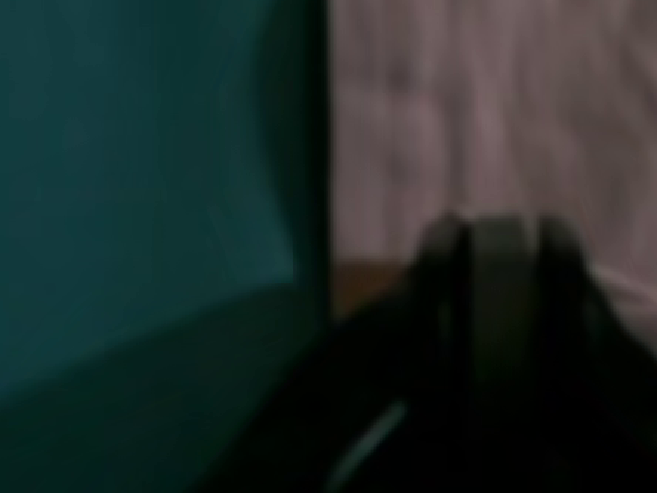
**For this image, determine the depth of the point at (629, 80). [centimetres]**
13cm

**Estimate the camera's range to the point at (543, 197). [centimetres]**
13cm

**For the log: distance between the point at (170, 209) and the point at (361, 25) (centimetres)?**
4cm

